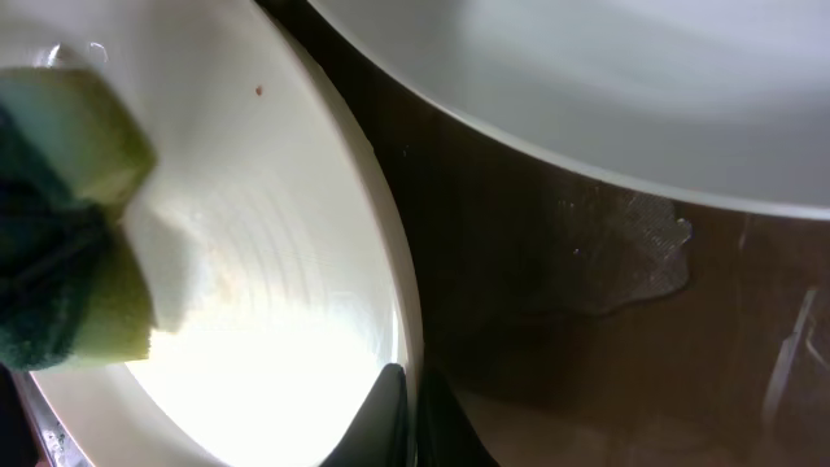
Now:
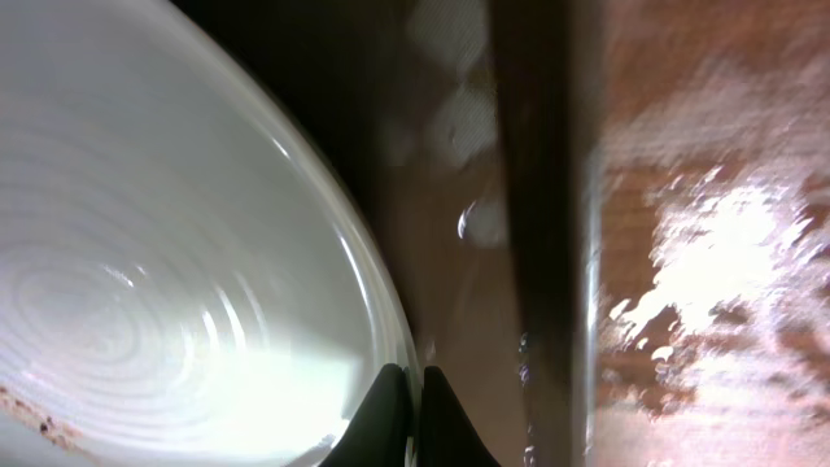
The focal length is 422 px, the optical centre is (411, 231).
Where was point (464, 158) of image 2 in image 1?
moved
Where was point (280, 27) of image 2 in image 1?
moved
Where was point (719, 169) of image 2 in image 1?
out of view
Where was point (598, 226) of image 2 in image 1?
out of view
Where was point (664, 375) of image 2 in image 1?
out of view
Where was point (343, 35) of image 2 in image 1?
moved
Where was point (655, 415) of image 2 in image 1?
out of view
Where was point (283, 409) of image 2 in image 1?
out of view
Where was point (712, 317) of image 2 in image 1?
out of view
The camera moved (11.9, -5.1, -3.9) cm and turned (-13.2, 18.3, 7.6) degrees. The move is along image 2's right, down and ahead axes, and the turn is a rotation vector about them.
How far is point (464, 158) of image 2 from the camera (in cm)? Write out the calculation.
Match in image 1: it moved, so can't triangulate
Depth ≈ 8.3 cm
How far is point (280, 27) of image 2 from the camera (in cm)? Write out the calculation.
Match in image 1: it moved, so can't triangulate
Depth ≈ 7.5 cm
